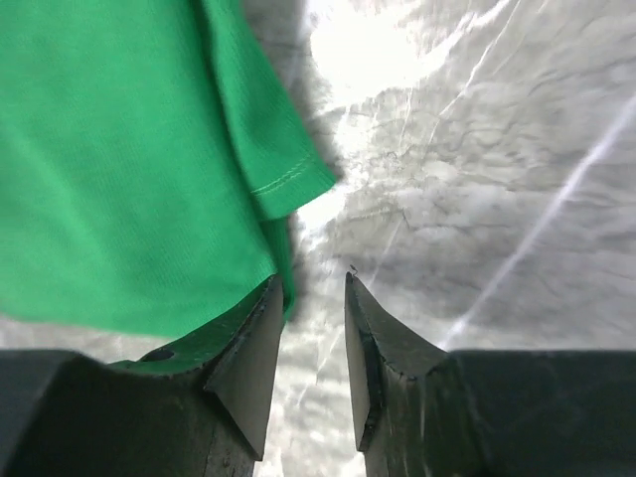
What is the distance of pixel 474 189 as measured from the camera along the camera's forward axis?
13.9 centimetres

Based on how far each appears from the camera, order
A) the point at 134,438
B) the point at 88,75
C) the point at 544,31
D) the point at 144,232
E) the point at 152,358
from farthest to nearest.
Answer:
the point at 144,232, the point at 88,75, the point at 544,31, the point at 152,358, the point at 134,438

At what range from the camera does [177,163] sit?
0.474ft

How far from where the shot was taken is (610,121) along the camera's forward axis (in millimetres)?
119

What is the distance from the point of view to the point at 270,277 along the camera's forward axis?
0.143 meters

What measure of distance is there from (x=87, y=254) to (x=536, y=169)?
0.612ft

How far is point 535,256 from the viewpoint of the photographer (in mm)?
141

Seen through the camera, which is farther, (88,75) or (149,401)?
(88,75)

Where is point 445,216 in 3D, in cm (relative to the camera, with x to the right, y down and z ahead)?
(4.5, -0.8, 14.6)

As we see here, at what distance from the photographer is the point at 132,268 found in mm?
169

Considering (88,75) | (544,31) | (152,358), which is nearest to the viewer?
(152,358)

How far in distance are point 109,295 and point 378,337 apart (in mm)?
147

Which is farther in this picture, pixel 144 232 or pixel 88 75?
pixel 144 232

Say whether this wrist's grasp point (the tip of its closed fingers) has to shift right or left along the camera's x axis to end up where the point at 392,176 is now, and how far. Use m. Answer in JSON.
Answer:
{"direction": "right", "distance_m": 0.030}

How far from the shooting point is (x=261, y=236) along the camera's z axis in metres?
0.156

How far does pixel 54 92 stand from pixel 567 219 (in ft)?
0.639

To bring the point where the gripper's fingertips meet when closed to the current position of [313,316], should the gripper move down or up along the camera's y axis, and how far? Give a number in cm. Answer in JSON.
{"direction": "down", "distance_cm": 1.9}

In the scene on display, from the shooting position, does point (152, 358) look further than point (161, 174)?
No

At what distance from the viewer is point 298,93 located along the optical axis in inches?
5.86

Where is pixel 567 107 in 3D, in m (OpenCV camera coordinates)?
(0.076, -0.040, 0.121)

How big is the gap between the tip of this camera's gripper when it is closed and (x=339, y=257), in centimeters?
2.4

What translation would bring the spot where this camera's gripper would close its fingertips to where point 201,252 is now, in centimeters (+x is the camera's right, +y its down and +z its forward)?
(-4.6, -1.2, 1.3)

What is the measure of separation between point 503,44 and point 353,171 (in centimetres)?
6.5

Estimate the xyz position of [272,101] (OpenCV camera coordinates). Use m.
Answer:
(-0.019, -0.047, 0.136)

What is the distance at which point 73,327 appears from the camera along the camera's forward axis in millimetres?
253

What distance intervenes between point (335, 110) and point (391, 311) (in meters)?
0.086

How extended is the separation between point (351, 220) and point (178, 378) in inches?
4.53
